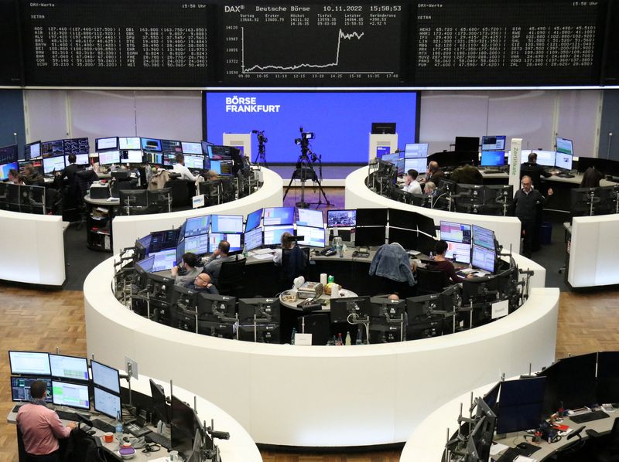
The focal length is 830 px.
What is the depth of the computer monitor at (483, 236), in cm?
937.5
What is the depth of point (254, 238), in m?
10.305
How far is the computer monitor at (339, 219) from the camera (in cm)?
1043.0
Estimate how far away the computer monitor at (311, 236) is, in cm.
1028.9
